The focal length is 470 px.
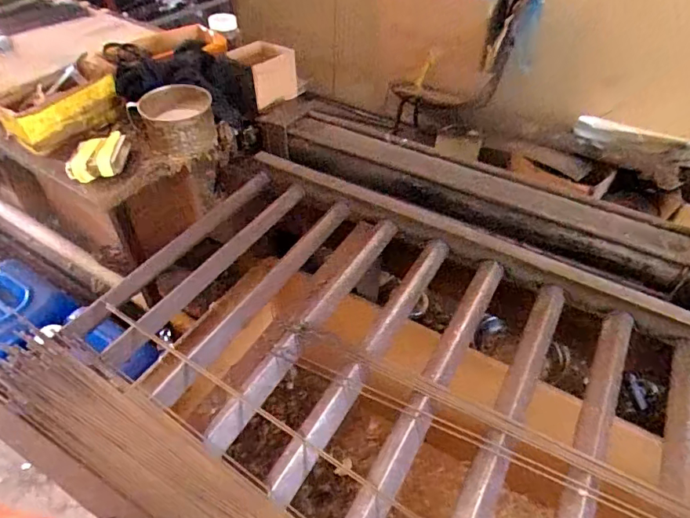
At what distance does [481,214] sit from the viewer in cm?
84.9

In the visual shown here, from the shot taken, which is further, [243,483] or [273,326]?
[273,326]

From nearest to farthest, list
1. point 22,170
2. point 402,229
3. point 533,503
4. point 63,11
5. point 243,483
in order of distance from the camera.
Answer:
1. point 243,483
2. point 402,229
3. point 533,503
4. point 63,11
5. point 22,170

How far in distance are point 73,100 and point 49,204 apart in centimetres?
69.1

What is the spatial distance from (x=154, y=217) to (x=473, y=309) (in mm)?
723

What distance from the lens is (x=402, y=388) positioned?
1.988ft

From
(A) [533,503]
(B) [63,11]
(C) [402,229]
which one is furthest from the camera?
(B) [63,11]

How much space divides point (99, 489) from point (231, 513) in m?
0.143

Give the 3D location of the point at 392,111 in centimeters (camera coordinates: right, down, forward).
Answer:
(21.5, -67.1, 211.5)

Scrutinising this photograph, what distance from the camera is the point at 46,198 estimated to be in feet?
4.758

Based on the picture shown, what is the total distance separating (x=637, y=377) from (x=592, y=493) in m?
0.617

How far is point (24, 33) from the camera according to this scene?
1251 millimetres

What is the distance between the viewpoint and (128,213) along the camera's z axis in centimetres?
101.4

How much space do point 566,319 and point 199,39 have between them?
103.1 centimetres

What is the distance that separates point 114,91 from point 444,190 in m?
0.674

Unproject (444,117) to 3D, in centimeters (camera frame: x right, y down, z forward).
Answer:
(43.1, -61.6, 202.7)

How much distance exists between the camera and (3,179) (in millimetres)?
1459

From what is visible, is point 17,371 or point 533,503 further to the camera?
point 533,503

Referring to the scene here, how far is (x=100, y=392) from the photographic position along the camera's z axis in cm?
58.1

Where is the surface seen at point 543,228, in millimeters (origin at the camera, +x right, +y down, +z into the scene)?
(345, -52, 809)

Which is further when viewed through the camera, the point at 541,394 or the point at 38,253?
the point at 38,253

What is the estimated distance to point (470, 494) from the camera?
515mm

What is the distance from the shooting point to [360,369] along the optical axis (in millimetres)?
613
